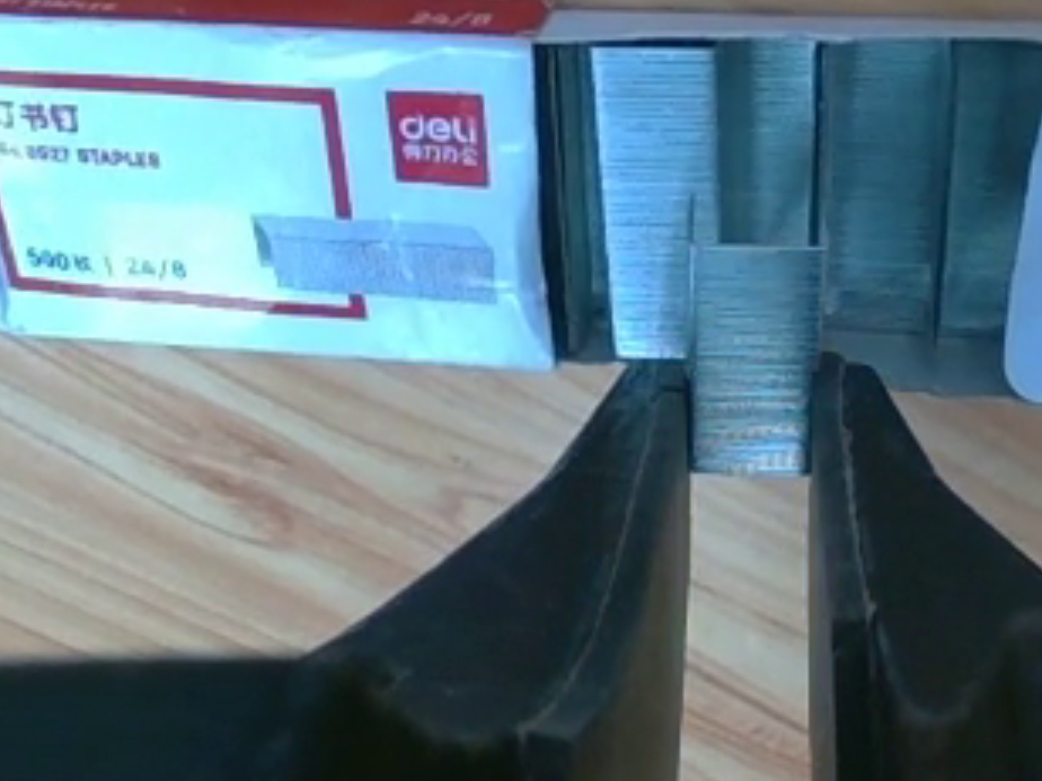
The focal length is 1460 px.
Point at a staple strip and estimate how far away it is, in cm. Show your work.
Pixel: (756, 326)
Endpoints: (752, 245), (752, 475)
Span in the image = 475 - 245 = 230 px
Real span ≈ 2.3 cm
Distance from the camera = focal length · real span / span in the image = 1460 · 2.3 / 230 = 14.6 cm
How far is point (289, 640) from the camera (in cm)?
19.8
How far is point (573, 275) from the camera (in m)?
0.15
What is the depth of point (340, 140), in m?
0.15
